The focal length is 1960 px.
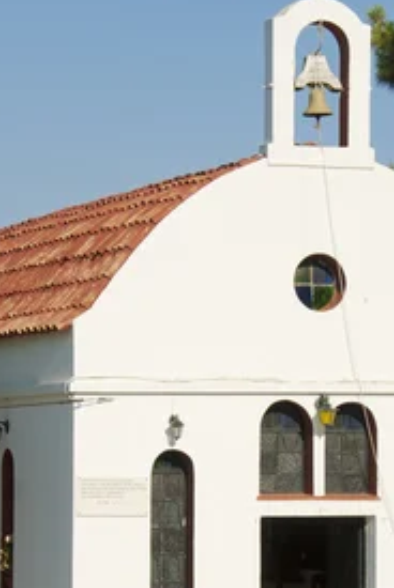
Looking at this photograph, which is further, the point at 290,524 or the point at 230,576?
the point at 290,524

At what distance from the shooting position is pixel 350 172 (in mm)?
21030

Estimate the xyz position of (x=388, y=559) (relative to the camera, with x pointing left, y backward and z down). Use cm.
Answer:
(-203, -2065, 281)

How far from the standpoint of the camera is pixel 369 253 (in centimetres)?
2102

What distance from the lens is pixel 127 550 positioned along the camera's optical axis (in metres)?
19.6

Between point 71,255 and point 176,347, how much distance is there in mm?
2381

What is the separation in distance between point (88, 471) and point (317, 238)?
11.8 ft

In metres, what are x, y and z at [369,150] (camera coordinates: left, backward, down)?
(-1.85, -21.16, -1.54)

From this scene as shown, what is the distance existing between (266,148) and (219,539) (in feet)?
13.6

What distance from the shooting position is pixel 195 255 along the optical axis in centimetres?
2029

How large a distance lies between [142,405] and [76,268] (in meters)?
2.18

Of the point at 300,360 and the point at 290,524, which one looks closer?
the point at 300,360

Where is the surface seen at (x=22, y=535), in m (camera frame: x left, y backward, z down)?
(1.85, -20.76, 2.56)

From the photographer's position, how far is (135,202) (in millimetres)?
22249

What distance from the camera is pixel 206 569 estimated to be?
65.4 ft

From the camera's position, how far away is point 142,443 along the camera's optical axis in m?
19.8

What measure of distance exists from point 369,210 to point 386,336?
136 cm

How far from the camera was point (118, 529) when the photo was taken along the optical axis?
64.2 feet

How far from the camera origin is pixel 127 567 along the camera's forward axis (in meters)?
19.6

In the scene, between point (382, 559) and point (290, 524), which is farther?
point (290, 524)

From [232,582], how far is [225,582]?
7cm
